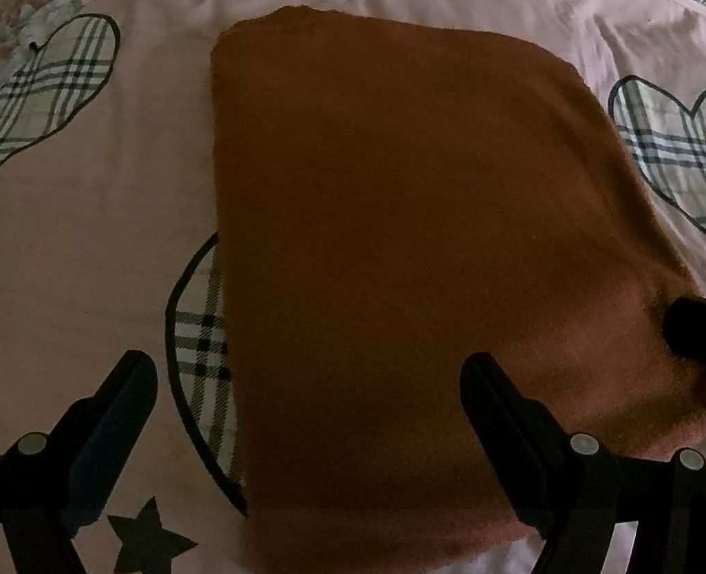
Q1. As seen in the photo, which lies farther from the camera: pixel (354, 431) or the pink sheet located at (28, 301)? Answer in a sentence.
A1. Between the pink sheet located at (28, 301) and pixel (354, 431), the one that lies farther from the camera is the pink sheet located at (28, 301).

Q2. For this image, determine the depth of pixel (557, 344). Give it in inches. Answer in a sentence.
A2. The camera sees pixel (557, 344) at a depth of 6.8 inches.

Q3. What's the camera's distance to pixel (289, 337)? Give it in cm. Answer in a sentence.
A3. Measured from the camera, pixel (289, 337) is 17.6 centimetres away.

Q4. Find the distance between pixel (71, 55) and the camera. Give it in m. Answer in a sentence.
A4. Seen from the camera, pixel (71, 55) lies at a depth of 0.275 metres.

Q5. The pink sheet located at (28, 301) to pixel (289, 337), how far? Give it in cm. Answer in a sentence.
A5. The segment joining the pink sheet located at (28, 301) and pixel (289, 337) has a length of 17.6 centimetres.

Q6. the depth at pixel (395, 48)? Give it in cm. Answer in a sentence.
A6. In camera coordinates, pixel (395, 48) has a depth of 23.0 centimetres.

